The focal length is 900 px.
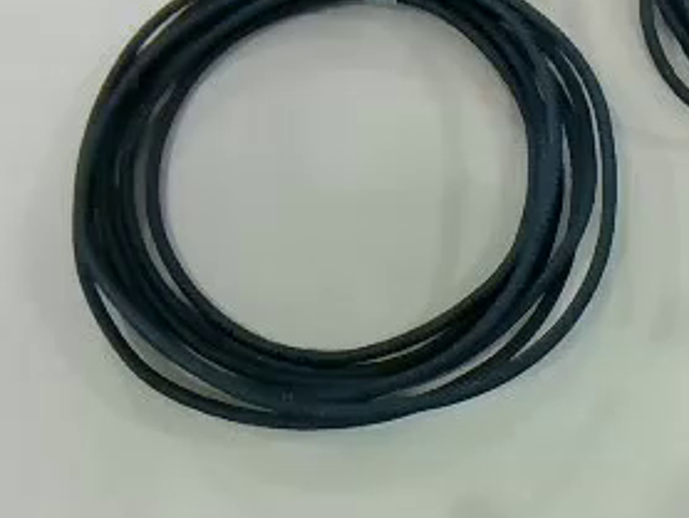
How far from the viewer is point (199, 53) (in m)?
0.270

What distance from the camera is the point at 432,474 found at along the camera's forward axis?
0.243 metres

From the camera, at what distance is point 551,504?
24.0 cm

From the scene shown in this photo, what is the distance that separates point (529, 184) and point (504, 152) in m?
0.016

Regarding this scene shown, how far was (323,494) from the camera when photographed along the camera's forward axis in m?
0.242

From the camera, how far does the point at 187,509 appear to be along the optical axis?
24.2 centimetres

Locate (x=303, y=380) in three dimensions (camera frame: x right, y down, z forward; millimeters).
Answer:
(-11, 33, 241)

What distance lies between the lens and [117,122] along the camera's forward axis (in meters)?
0.260

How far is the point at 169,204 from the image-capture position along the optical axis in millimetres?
266

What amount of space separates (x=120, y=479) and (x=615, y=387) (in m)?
0.146

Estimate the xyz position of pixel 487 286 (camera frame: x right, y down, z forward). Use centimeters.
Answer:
(4.0, 0.7, 24.7)

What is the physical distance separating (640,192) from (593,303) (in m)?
0.040

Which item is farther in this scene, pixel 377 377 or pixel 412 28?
pixel 412 28

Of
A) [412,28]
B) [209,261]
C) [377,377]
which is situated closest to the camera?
[377,377]

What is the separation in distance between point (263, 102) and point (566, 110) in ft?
0.302

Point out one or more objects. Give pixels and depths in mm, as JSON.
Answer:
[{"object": "large coil", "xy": [345, 197], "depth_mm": 266}]

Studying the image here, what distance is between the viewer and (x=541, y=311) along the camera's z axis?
0.245 meters

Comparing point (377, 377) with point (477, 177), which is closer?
point (377, 377)
